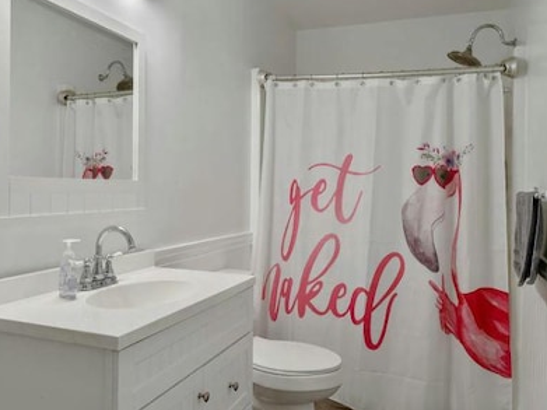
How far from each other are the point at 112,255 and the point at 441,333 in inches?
67.2

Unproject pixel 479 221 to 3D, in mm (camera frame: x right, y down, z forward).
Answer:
(1029, 83, 2469)

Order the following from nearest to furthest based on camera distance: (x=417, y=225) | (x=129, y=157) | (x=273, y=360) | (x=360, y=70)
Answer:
(x=129, y=157), (x=273, y=360), (x=417, y=225), (x=360, y=70)

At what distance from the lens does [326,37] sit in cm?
351

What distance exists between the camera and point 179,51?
210 centimetres

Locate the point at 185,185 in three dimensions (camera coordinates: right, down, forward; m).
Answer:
(-0.39, -0.09, 2.16)

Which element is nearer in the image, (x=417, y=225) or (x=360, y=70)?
(x=417, y=225)

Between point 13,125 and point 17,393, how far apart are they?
690 mm

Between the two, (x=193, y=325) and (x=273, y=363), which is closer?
(x=193, y=325)

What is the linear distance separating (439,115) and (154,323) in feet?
6.27

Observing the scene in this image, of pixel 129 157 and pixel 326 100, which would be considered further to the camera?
pixel 326 100

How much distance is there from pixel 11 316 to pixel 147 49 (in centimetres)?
113

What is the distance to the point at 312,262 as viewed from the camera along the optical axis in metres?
2.70

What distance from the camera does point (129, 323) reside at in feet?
3.74

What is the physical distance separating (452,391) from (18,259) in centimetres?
211

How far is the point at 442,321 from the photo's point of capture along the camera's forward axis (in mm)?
2493

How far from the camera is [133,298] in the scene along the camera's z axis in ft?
5.31

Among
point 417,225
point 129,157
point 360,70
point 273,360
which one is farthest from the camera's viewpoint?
point 360,70

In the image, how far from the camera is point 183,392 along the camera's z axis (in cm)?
133

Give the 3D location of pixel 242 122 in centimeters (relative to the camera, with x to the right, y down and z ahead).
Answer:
(-17, -46, 273)

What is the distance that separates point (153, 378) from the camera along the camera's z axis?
120cm

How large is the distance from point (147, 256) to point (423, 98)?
160cm

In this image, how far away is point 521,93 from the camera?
2.34 metres
